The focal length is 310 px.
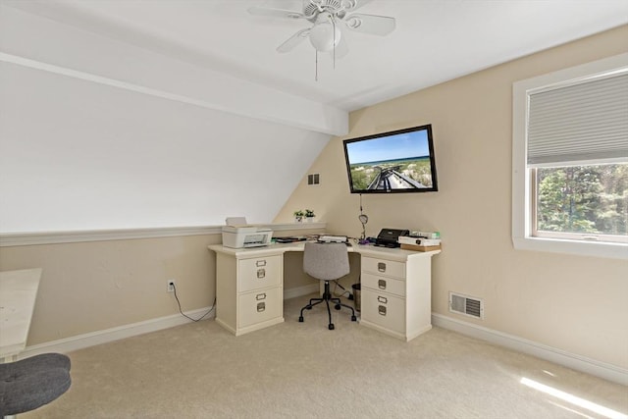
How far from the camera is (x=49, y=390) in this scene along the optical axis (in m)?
1.18

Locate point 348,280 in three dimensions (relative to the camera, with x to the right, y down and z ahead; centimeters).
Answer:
(44, 90, 400)

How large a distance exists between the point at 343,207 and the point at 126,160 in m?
2.50

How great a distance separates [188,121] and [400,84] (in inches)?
85.1

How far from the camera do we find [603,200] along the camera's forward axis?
225cm

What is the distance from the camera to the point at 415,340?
9.01 feet

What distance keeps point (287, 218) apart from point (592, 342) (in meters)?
3.82

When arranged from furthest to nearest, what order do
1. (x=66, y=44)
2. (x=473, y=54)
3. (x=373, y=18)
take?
(x=473, y=54) > (x=66, y=44) > (x=373, y=18)

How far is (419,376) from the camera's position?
2.18 m

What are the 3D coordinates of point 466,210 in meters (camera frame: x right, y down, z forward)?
(1.40, 0.01, 2.89)

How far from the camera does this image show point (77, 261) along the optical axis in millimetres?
2604

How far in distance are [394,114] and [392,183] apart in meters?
0.80

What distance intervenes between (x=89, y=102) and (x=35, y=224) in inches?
55.7

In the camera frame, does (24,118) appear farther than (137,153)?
No

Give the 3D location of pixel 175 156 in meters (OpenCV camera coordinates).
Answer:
(-1.50, -0.57, 3.40)

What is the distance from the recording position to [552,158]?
239cm

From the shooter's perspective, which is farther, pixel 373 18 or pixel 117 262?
pixel 117 262

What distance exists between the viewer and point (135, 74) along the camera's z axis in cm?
240

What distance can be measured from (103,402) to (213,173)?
2.53 m

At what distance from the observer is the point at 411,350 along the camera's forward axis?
2.54 metres

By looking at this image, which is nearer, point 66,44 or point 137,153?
point 66,44

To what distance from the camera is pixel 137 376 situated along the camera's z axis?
2.17 m

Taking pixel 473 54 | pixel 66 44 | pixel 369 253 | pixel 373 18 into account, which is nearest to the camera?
pixel 373 18
